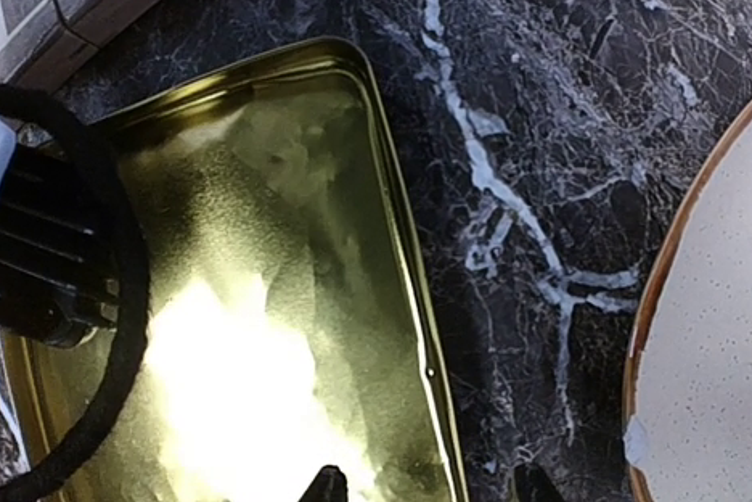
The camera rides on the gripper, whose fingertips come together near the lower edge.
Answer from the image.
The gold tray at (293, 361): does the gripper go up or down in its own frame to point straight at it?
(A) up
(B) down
(B) down
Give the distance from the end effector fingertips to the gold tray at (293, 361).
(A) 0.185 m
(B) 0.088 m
(B) 0.088 m
